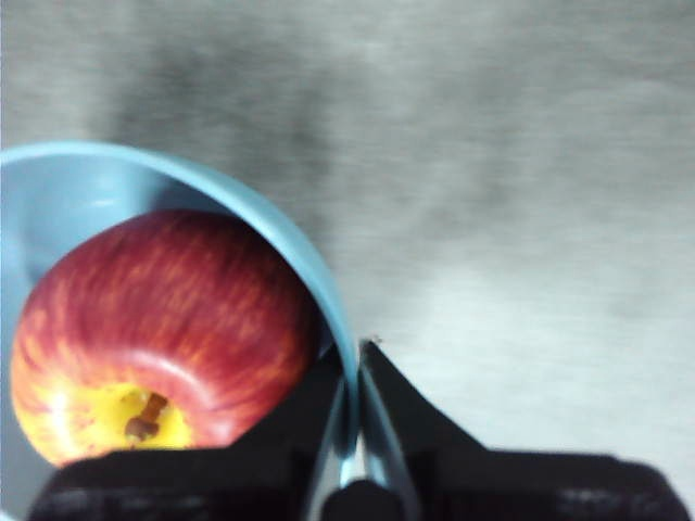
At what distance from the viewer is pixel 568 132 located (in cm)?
13.6

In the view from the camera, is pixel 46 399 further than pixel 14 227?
No

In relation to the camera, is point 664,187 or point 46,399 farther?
point 664,187

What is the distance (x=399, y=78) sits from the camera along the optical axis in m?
0.140

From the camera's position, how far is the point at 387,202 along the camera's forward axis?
0.500ft

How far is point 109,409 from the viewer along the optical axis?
114 millimetres

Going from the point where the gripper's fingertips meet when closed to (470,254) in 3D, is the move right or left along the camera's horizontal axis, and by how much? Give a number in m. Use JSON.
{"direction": "right", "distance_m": 0.036}

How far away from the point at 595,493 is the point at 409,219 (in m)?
0.107

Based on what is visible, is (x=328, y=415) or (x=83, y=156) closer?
(x=328, y=415)

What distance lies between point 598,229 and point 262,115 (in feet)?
0.347

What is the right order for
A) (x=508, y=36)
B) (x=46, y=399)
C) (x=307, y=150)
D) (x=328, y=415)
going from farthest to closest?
(x=307, y=150)
(x=508, y=36)
(x=46, y=399)
(x=328, y=415)

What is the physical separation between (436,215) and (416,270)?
0.064 feet

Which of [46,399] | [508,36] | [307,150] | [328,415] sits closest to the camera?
[328,415]

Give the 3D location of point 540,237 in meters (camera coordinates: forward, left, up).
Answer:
(0.147, -0.055, 0.007)

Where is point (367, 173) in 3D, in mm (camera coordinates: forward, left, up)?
(150, -3, 26)

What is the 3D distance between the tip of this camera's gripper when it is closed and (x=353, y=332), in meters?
0.036

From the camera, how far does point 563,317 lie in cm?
15.4

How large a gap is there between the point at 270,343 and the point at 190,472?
0.193 feet

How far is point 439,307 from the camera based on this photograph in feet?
0.528

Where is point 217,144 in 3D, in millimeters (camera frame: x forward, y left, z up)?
(156, 44, 36)

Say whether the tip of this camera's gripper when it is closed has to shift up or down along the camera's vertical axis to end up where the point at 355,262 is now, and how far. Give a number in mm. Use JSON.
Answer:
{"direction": "up", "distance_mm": 25}

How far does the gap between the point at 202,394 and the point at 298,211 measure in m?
0.070

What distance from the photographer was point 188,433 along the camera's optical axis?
113 millimetres

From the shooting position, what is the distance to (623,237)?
142mm

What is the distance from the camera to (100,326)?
0.348 ft

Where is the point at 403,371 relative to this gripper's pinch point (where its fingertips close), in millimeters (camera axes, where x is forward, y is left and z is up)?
(38, -17, -14)

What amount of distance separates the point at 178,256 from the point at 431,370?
9.5cm
